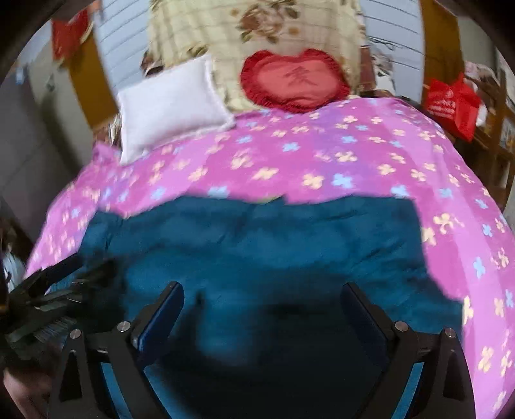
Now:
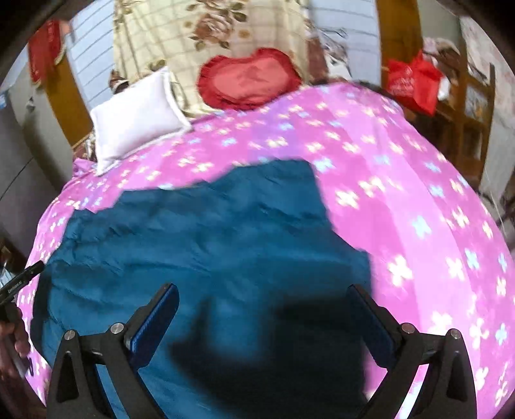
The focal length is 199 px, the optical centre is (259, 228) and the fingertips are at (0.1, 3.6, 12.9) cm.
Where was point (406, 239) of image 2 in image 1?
[470, 280]
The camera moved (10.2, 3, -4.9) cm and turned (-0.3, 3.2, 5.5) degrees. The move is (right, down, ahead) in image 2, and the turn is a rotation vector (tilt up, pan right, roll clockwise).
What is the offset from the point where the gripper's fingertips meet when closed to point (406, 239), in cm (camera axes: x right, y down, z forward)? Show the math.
In image 1: (470, 280)
Lens distortion: too large to triangulate
Estimated depth ≈ 22.1 cm
Right of the camera ≈ 20.3 cm
Down from the camera ≈ 1.5 cm
From the fingertips = (right, down, depth) - fingertips = (20.3, 1.5, 22.1) - (0.1, 3.6, 12.9) = (20.2, -2.1, 9.2) cm
Between the fingers? no
